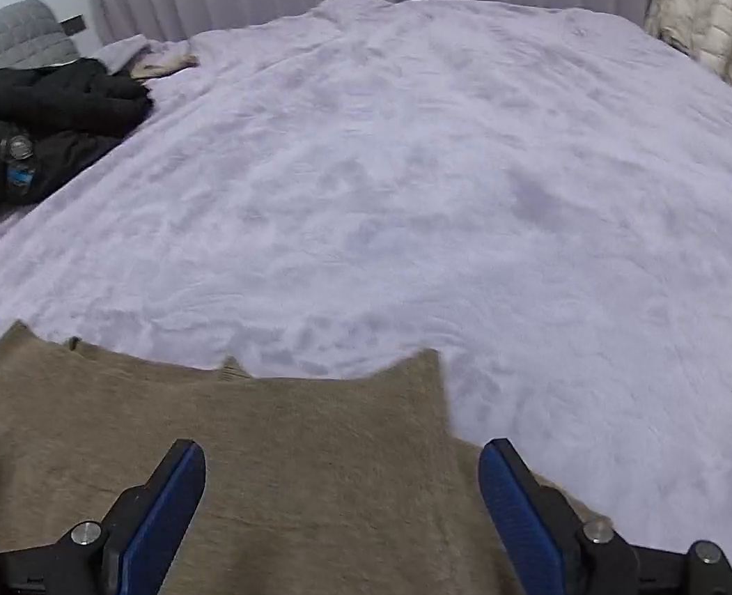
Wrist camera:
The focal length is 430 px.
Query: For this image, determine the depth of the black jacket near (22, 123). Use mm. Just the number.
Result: 418
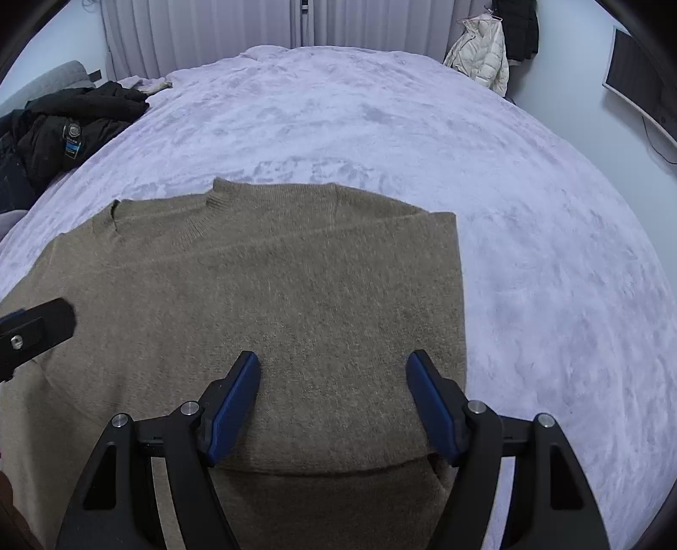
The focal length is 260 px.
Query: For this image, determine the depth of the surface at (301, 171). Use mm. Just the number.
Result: 224
